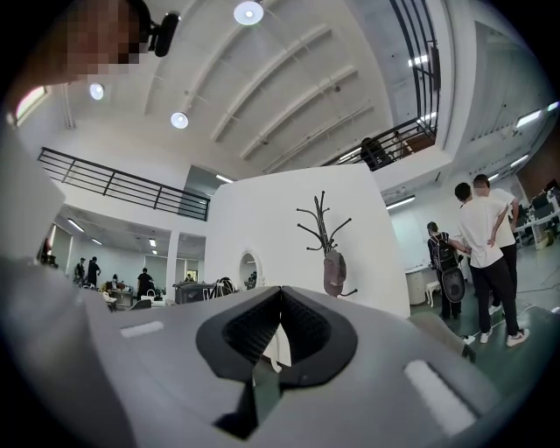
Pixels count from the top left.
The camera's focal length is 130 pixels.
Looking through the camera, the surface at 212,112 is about twelve feet away.
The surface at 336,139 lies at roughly seventeen feet from the camera.
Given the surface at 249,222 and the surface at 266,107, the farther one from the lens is the surface at 266,107.
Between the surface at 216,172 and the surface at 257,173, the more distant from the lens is the surface at 257,173.
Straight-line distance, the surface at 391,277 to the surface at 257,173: twenty-two feet.
